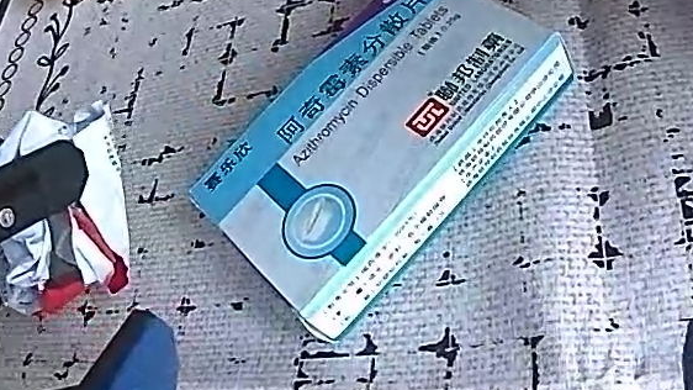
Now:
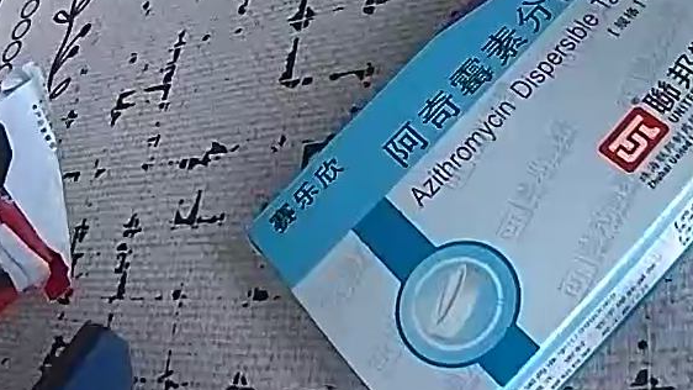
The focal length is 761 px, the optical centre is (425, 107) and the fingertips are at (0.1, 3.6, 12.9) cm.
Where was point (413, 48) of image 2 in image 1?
[299, 71]
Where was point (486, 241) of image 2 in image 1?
[337, 183]
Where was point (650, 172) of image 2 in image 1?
[435, 135]
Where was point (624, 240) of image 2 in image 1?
[417, 177]
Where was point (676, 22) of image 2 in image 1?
[459, 44]
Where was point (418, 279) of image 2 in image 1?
[296, 209]
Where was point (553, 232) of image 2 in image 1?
[375, 175]
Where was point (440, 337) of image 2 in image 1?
[308, 241]
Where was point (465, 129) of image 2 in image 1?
[327, 117]
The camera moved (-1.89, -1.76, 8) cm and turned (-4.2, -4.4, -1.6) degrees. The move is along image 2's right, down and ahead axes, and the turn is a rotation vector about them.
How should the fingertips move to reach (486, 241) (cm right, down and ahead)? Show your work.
In image 1: (337, 183)
Lens distortion: small
Corrected for the turn = (337, 183) rotated by (4.2, 4.4, 1.6) degrees = (395, 125)
Parallax in y = 125 − 241 = -116 px
Pixels from centre = 125 − 107 = 18 px
Depth = (focal length × move down − pixels from centre × move ahead) / parallax = (761 × (-1.76) − 18 × 8) / (-116) = (-1339.36 − 144) / (-116) = -1483.36 / (-116) = 12.8 cm
Right of the camera = (x − centre x) × depth / focal length = (486 − 425) × 12.8 / 761 = 1.0 cm
Down from the camera = (y − centre y) × depth / focal length = (241 − 107) × 12.8 / 761 = 2.3 cm
Offset = (right, down, depth) − fingertips = (1.0, 2.3, 12.8) − (0.1, 3.6, 12.9) = (0.9, -1.3, -0.1) cm
If I closed now, would that point be between the fingertips? maybe
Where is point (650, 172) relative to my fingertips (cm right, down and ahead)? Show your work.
In image 1: (435, 135)
Lens distortion: small
Corrected for the turn = (435, 135) rotated by (4.2, 4.4, 1.6) degrees = (494, 80)
Parallax in x = 494 − 650 = -156 px
Pixels from centre = 494 − 425 = 69 px
Depth = (focal length × move right − pixels from centre × move ahead) / parallax = (761 × (-1.89) − 69 × 8) / (-156) = (-1438.29 − 552) / (-156) = -1990.29 / (-156) = 12.8 cm
Right of the camera = (x − centre x) × depth / focal length = (650 − 425) × 12.8 / 761 = 3.8 cm
Down from the camera = (y − centre y) × depth / focal length = (172 − 107) × 12.8 / 761 = 1.1 cm
Offset = (right, down, depth) − fingertips = (3.8, 1.1, 12.8) − (0.1, 3.6, 12.9) = (3.7, -2.5, -0.1) cm
If I closed now, would that point be between the fingertips? no
